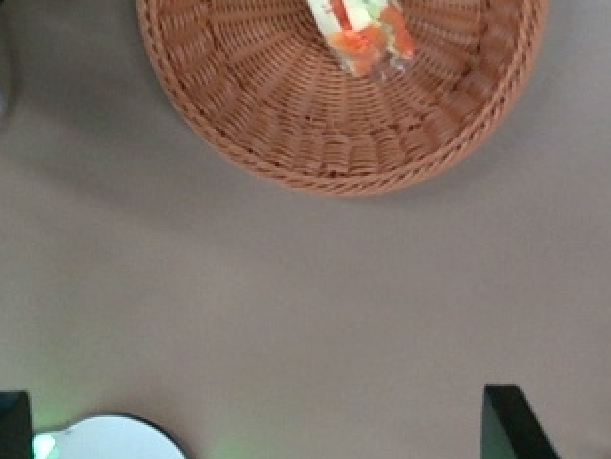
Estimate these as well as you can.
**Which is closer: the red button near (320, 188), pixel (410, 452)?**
I don't see the red button anywhere in the frame.

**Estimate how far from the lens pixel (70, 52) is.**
Approximately 64.2 centimeters

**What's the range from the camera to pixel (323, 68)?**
Approximately 59.8 centimeters

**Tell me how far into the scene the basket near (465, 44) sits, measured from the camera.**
Approximately 57.0 centimeters

